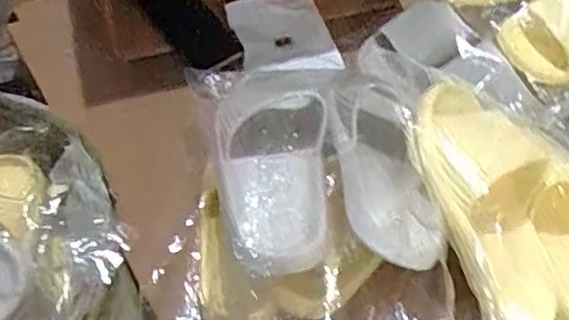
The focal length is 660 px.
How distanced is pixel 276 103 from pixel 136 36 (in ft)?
1.735

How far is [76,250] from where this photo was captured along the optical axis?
51.9 cm

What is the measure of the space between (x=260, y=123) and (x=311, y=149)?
0.184 ft

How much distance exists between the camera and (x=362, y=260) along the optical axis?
2.044 ft

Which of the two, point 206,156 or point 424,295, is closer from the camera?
point 424,295

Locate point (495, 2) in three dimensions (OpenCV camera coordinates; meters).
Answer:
(0.252, -0.188, 0.794)

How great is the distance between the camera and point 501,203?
0.601 m

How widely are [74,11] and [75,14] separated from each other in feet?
0.040

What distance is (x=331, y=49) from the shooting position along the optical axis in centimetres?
88.9

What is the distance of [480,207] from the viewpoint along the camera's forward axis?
0.595 metres

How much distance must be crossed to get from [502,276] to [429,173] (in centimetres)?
11.8

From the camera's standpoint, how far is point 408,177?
589 mm

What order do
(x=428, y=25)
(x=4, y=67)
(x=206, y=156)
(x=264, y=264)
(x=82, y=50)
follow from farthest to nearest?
(x=4, y=67) → (x=82, y=50) → (x=428, y=25) → (x=206, y=156) → (x=264, y=264)

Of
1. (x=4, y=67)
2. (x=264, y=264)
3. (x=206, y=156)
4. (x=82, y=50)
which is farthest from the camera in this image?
(x=4, y=67)

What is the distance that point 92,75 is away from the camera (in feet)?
4.086

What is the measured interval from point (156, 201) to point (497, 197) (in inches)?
14.75

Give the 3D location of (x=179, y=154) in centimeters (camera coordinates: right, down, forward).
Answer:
(-12.0, -0.7, 74.8)

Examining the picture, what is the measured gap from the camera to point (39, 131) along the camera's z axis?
66.2 centimetres

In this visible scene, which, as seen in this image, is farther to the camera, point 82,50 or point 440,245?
point 82,50

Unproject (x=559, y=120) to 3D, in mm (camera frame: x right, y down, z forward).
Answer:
(317, -45, 764)

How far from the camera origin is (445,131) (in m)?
0.621

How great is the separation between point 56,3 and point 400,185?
65.6 centimetres

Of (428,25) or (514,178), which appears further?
(428,25)
